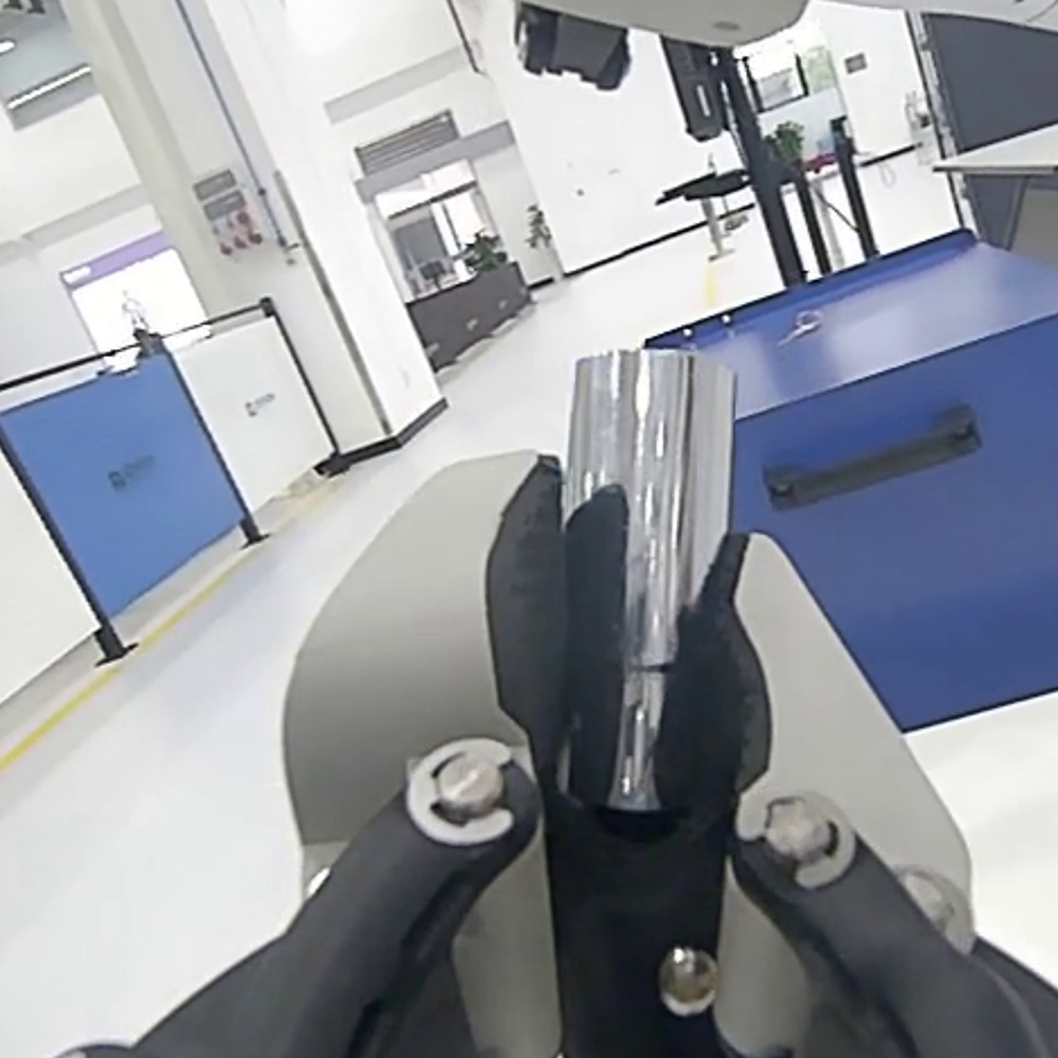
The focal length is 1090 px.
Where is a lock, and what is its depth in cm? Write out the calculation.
Position in the image: (646, 438)
Opposite edges: (631, 806), (651, 348)
Apparent size = sqrt((651 - 631)^2 + (806 - 348)^2) = 458 px
Actual size ≈ 5.2 cm
Distance from the camera = focal length * actual size / apparent size = 1090 * 5.2 / 458 = 12.4 cm
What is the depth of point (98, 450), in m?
4.73
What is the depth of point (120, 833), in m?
2.65
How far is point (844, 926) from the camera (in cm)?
8.4
